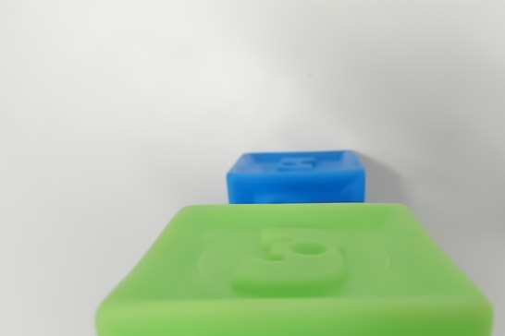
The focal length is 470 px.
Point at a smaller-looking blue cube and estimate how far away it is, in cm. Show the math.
Location: (296, 177)
Edge pixels: (226, 179), (365, 176)
Span in pixels = √((365 - 226)² + (179 - 176)²) = 139 px
Real span ≈ 5.4 cm
Distance from the camera = focal length × real span / span in pixels = 470 × 5.4 / 139 = 18.3 cm
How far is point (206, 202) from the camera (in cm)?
23.5
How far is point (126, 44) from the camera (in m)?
0.21
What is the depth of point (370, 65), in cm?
21.6
